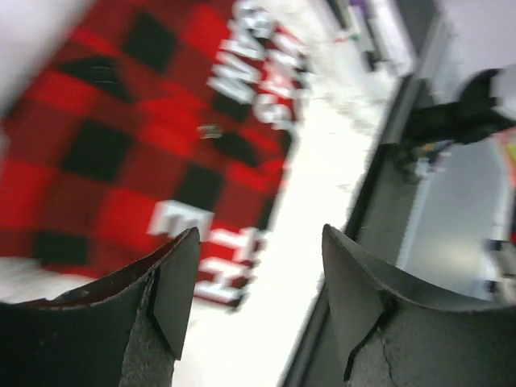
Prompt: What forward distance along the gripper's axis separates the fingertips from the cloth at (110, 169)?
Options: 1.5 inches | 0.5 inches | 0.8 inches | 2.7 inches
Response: 2.7 inches

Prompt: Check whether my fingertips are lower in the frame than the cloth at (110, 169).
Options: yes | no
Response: yes

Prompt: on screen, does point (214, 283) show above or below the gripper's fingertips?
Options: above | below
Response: below

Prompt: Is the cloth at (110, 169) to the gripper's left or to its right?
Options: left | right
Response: left

